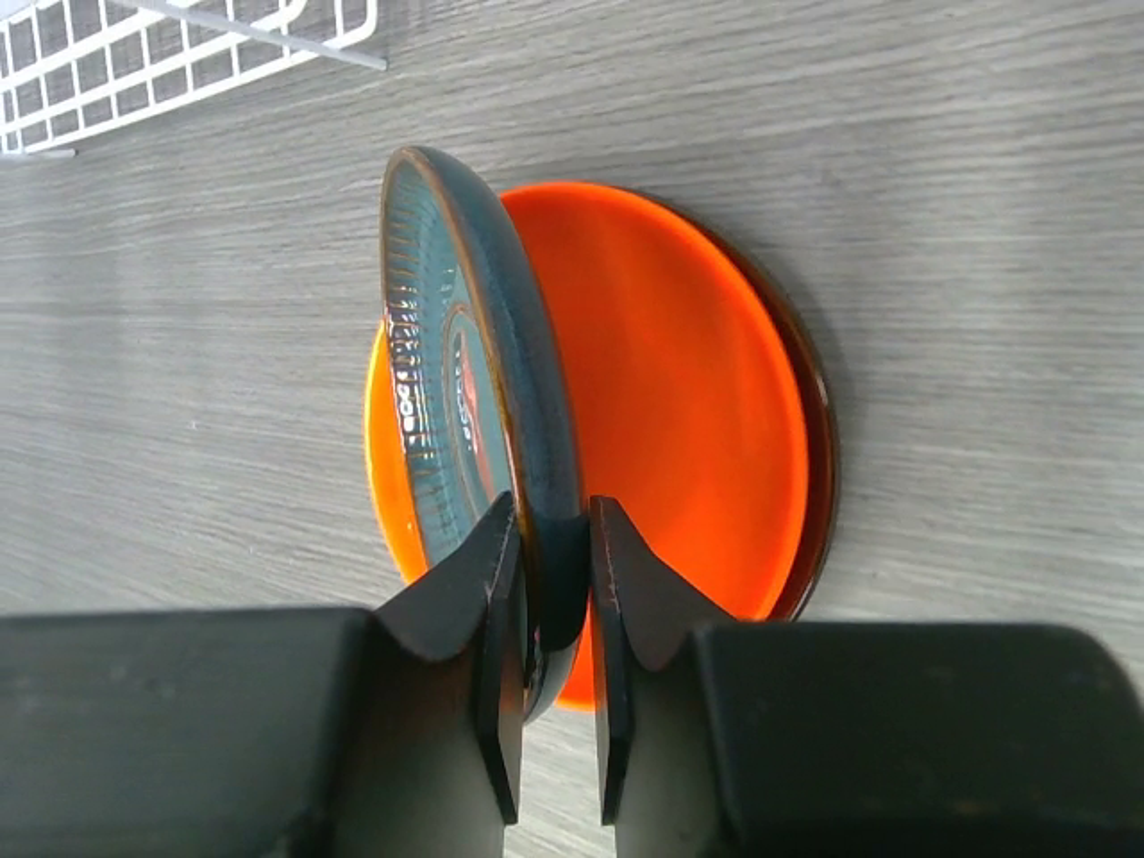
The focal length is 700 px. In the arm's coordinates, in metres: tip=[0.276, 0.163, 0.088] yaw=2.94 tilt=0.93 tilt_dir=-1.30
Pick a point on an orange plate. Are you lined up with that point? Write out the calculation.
Orange plate: at (676, 367)
Going straight down, the gripper lands at: (670, 479)
Gap right in the picture ≈ 0.003 m
Gap up in the picture ≈ 0.032 m
Picture right, in the arm's axes = (cos(yaw), sin(yaw)) = (cos(2.94), sin(2.94)) = (-0.980, 0.200)
Picture up, in the arm's axes = (-sin(yaw), cos(yaw)) = (-0.200, -0.980)
Move = gap right × picture right + gap up × picture up = 0.003 × (-0.980, 0.200) + 0.032 × (-0.200, -0.980) = (-0.009, -0.031) m
Target = tip + move = (0.276, 0.163) + (-0.009, -0.031) = (0.267, 0.132) m
Distance to move = √((-0.009)² + (-0.031)²) = 0.032 m
Lined up (within 0.02 m)? 0.032 ≥ 0.02, so no
